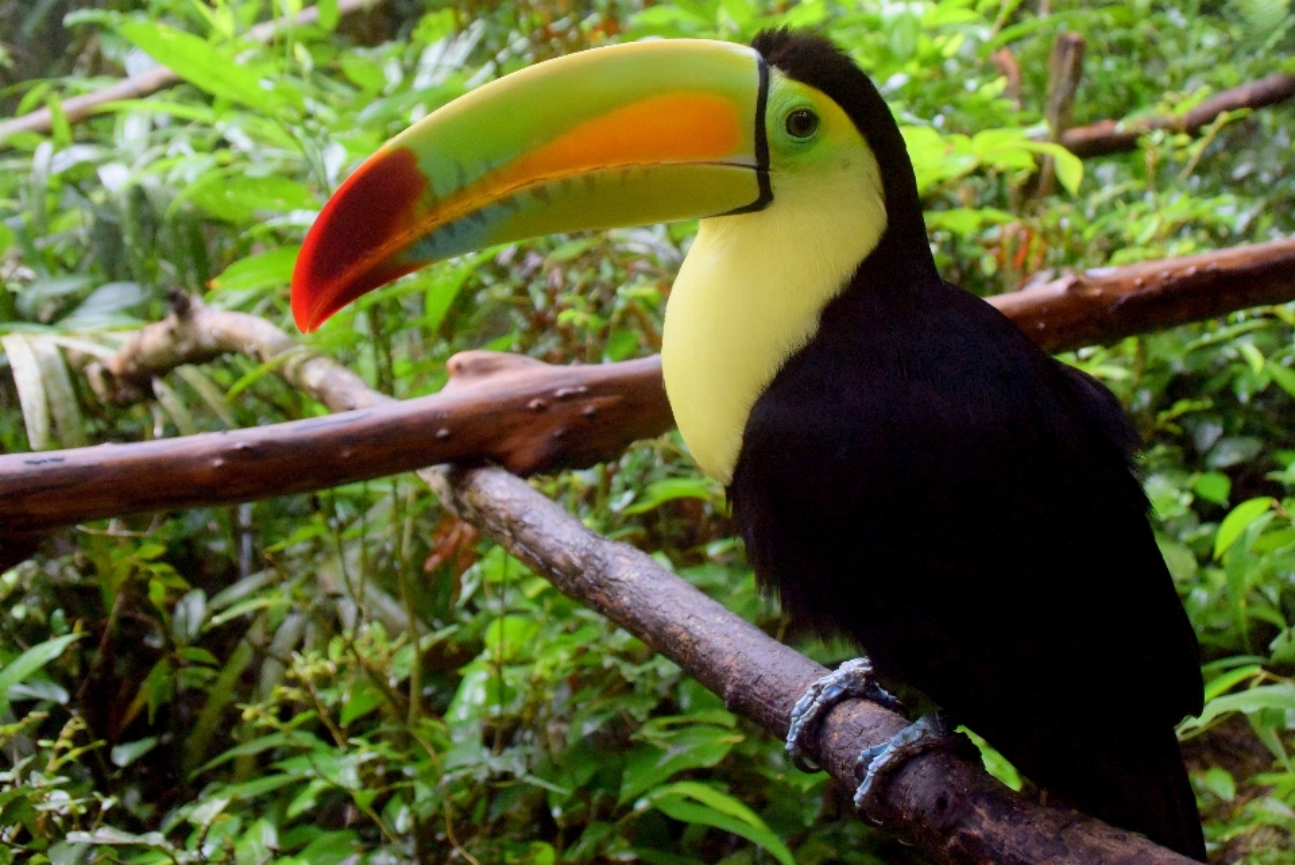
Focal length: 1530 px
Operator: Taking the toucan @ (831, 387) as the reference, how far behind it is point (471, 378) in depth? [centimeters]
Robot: 16.3 cm.
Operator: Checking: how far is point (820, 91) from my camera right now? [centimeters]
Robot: 42.1 cm.
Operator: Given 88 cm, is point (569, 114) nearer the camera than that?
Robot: Yep.
